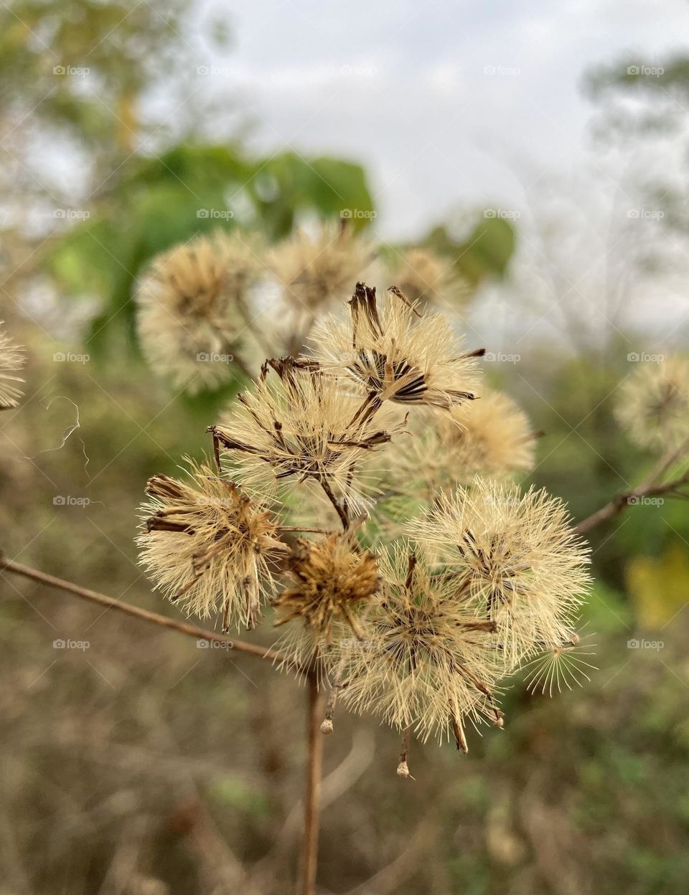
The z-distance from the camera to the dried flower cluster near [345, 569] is 72 mm.
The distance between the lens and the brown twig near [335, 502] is 76 mm.
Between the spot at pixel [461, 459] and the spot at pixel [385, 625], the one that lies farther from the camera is the spot at pixel [461, 459].
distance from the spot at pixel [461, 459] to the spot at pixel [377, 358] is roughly 24 mm
